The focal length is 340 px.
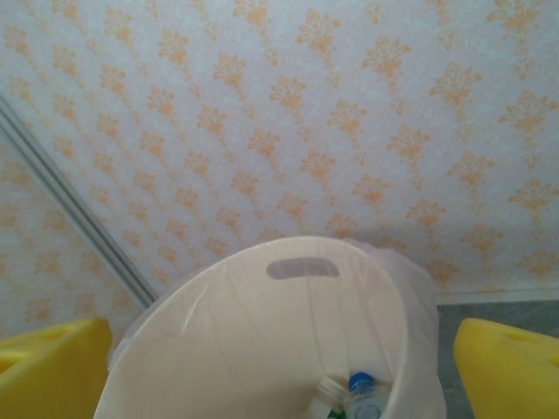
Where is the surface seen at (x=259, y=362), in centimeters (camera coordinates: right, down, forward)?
(-3.0, 19.8, 43.1)

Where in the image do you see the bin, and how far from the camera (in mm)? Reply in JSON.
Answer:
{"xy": [261, 332], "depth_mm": 423}

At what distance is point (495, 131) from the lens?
1.455 feet

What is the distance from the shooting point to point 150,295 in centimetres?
89.9

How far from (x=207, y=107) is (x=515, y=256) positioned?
544 millimetres

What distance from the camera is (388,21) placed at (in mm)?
412

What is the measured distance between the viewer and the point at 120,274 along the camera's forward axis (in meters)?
0.846

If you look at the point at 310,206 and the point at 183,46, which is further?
the point at 310,206

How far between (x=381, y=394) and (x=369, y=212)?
277mm

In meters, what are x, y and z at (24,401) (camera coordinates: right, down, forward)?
(-0.049, 0.037, 0.064)

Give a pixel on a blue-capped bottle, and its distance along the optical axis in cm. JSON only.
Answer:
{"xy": [362, 392], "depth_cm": 39.8}

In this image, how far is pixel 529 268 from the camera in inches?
21.07

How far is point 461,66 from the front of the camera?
41.5 centimetres

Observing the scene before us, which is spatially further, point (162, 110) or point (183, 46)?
point (162, 110)

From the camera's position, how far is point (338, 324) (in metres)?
0.404

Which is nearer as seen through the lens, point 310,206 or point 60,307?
point 310,206

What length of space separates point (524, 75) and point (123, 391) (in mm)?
537

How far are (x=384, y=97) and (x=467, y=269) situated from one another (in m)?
0.326

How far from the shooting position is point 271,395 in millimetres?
446
